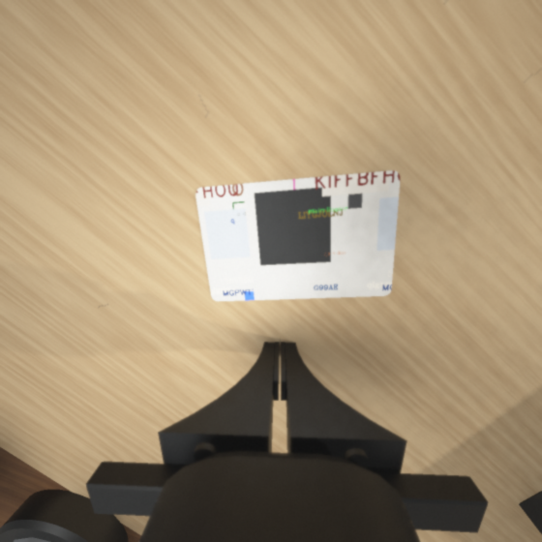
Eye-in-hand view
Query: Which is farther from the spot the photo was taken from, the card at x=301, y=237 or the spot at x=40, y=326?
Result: The spot at x=40, y=326
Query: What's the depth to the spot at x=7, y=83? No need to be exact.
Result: About 9 cm
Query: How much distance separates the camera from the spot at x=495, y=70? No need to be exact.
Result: About 8 cm
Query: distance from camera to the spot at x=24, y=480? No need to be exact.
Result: About 17 cm
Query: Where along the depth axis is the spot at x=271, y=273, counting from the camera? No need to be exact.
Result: About 10 cm
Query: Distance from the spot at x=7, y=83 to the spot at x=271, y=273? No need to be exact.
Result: About 14 cm
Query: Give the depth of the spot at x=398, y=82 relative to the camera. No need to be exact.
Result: About 8 cm
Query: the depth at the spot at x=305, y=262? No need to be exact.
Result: About 10 cm
